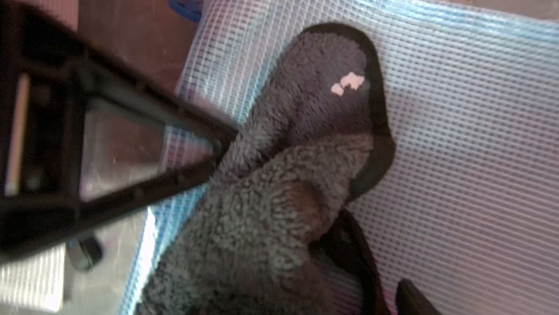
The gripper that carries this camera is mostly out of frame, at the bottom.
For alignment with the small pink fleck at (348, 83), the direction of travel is right.
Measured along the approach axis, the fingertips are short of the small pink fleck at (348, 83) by 5.2 centimetres.
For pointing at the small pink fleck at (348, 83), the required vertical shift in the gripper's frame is up.
